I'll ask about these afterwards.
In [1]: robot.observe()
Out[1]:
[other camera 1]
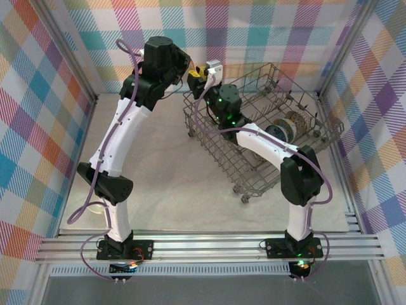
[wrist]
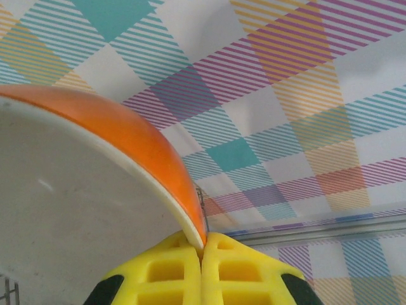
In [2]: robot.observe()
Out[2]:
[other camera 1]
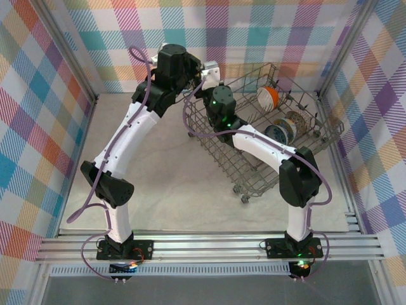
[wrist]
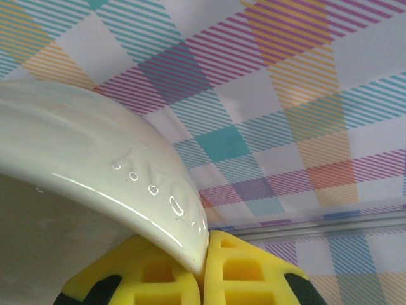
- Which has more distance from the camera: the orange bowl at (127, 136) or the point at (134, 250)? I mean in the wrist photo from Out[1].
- I'd go with the point at (134, 250).
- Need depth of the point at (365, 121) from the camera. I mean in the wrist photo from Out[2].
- Around 0.417 m.
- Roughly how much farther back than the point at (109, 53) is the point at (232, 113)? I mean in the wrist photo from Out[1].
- By about 0.064 m.
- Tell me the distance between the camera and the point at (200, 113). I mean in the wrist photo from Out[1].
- Roughly 0.443 m from the viewpoint.
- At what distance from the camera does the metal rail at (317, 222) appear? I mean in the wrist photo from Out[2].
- It's about 0.684 m away.
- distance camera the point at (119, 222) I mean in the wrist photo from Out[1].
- Looks like 0.131 m.
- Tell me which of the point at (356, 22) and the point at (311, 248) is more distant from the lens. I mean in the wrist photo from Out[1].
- The point at (311, 248) sits farther back.
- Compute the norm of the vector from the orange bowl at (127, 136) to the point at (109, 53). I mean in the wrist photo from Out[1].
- It comes to 0.349 m.
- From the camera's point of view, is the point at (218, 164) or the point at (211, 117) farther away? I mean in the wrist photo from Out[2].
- It's the point at (218, 164).
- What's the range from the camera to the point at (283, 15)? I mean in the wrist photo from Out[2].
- I'd estimate 0.309 m.
